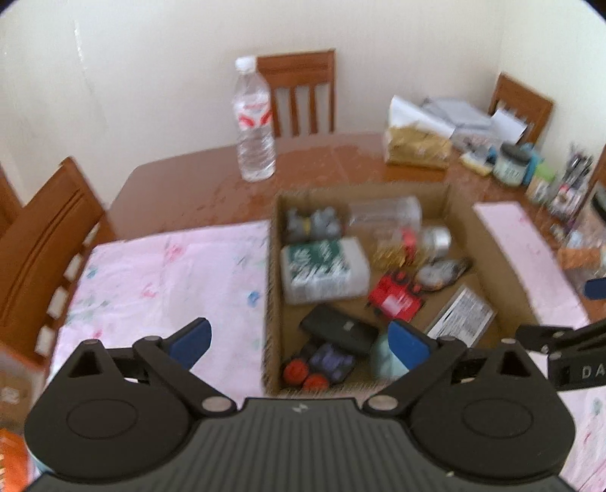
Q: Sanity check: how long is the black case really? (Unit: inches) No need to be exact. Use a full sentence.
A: At its longest, the black case measures roughly 3 in.
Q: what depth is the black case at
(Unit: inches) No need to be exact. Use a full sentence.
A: The depth of the black case is 10 in.
